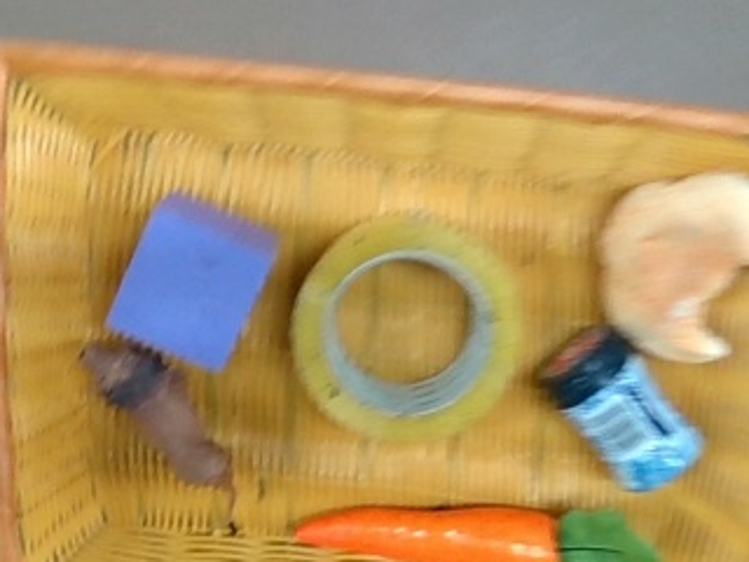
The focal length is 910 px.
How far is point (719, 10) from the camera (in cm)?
45.6
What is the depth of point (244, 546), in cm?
50.1
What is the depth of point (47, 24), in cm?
45.6
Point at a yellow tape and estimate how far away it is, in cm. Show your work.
Position in the image: (427, 408)
Opposite edges: (303, 284), (509, 378)
Span in pixels = √((509 − 303)² + (378 − 284)²) = 226 px
True span ≈ 11.2 cm
Distance from the camera = focal length × true span / span in pixels = 910 × 11.2 / 226 = 45.1 cm
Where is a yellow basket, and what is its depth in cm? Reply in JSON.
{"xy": [120, 553], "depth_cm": 48.8}
